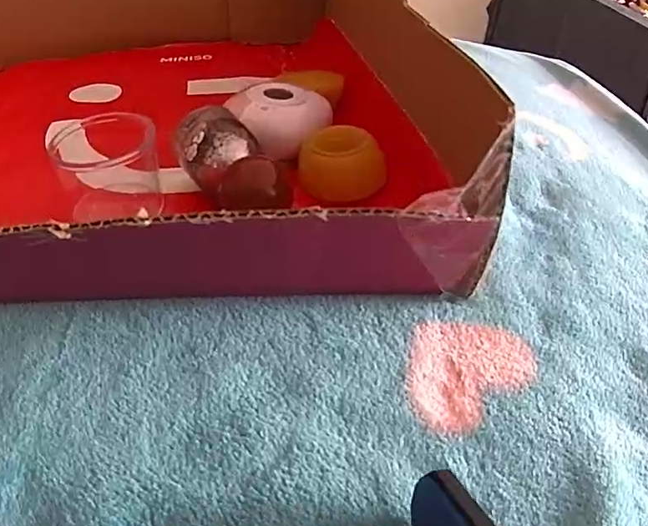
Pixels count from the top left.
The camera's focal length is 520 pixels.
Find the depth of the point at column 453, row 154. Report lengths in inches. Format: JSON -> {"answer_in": 6.7}
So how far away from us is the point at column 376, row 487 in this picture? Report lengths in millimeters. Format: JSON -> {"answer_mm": 119}
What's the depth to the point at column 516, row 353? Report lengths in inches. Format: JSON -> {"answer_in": 6.3}
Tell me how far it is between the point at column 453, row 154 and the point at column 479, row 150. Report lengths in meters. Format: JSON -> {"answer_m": 0.022}
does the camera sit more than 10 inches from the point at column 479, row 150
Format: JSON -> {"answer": false}
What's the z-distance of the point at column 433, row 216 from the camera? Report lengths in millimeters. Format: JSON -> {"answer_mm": 134}
